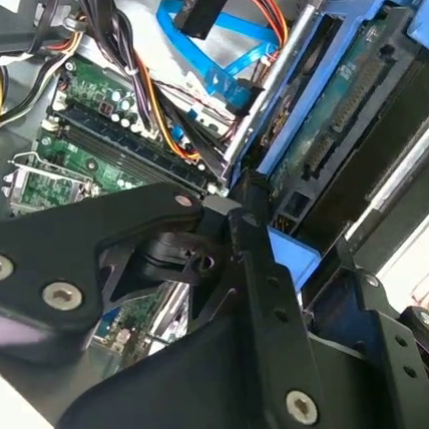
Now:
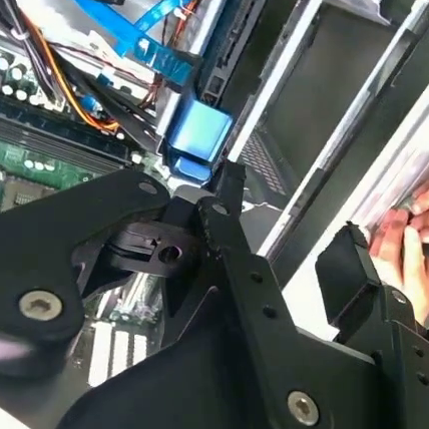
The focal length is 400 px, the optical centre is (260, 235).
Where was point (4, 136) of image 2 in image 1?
[106, 157]
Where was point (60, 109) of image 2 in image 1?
[154, 137]
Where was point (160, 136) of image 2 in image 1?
[227, 162]
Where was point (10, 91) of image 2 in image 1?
[117, 119]
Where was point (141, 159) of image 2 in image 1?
[216, 191]
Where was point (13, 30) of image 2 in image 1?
[126, 67]
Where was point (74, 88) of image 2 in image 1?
[168, 121]
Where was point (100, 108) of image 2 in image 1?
[187, 140]
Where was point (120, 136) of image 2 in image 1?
[201, 167]
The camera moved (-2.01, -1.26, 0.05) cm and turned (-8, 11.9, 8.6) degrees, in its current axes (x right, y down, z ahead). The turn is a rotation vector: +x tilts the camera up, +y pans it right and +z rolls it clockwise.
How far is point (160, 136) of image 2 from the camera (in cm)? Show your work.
In image 1: (227, 162)
Lens distortion: small
Corrected for the turn = (227, 162) rotated by (8, -11.9, -8.6) degrees = (122, 111)
Parallax in x = 122 − 160 = -38 px
Pixels from centre = 122 − 260 = -138 px
Depth = (focal length × move right − pixels from centre × move ahead) / parallax = (400 × (-2.01) − (-138) × 0.05) / (-38) = (-804 − (-6.9)) / (-38) = -797.1 / (-38) = 21.0 cm
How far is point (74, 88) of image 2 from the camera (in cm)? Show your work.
In image 1: (168, 121)
Lens distortion: small
Corrected for the turn = (168, 121) rotated by (8, -11.9, -8.6) degrees = (44, 70)
Parallax in x = 44 − 74 = -30 px
Pixels from centre = 44 − 260 = -216 px
Depth = (focal length × move right − pixels from centre × move ahead) / parallax = (400 × (-2.01) − (-216) × 0.05) / (-30) = (-804 − (-10.8)) / (-30) = -793.2 / (-30) = 26.4 cm
